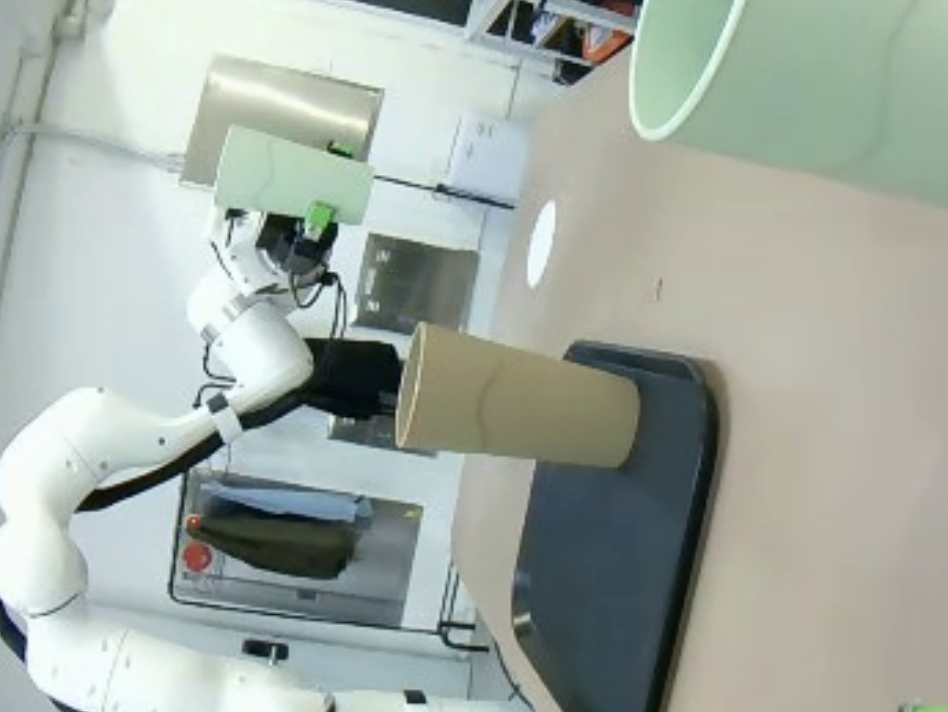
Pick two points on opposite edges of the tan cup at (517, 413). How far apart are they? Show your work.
Real size ~ 6.8 cm
Endpoints: (511, 453), (528, 353)
Apparent size = sqrt((528 - 511)**2 + (453 - 353)**2) = 101 px
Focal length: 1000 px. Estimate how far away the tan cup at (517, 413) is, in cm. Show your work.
Depth = focal length * real size / apparent size = 1000 * 6.8 / 101 = 67.3 cm
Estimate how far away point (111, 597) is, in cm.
420.3
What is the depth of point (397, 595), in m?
4.571
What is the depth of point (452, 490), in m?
4.576
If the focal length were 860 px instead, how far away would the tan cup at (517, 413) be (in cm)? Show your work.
Depth = focal length * real size / apparent size = 860 * 6.8 / 101 = 57.9 cm
